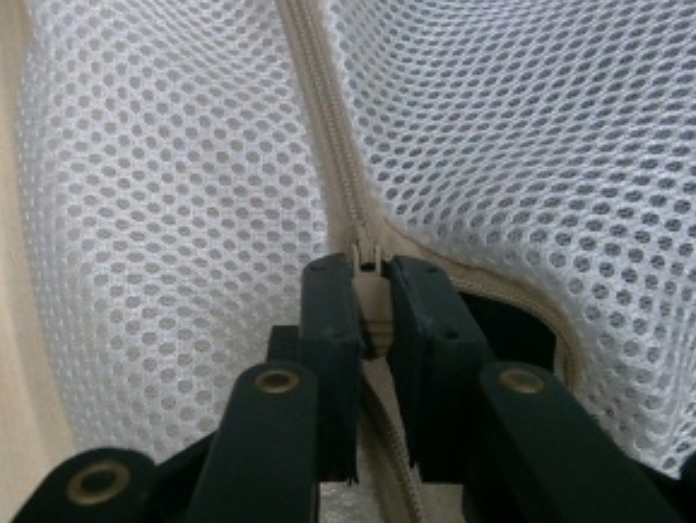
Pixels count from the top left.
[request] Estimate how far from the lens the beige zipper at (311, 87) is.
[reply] 139 millimetres
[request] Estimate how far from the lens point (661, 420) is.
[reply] 124 millimetres
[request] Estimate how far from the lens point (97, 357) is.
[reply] 109 millimetres
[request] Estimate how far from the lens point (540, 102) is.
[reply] 154 millimetres
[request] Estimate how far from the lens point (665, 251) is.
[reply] 120 millimetres
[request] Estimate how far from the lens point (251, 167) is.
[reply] 129 millimetres
